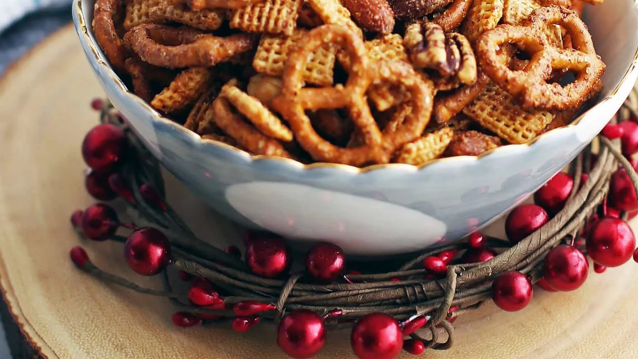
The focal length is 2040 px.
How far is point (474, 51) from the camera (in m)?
0.59
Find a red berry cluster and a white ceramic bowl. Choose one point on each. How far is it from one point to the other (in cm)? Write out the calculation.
Red berry cluster: pixel (331, 258), depth ≈ 59.3 cm
White ceramic bowl: pixel (385, 189), depth ≈ 56.3 cm
Gap in the image plane ≈ 2.7 cm
Depth gap = 59.3 - 56.3 = 3.0 cm
Straight-line distance = sqrt(gap in the image plane^2 + depth gap^2) = sqrt(2.7^2 + 3.0^2) = 4.0 cm
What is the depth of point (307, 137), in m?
0.56
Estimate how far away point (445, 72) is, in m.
0.57
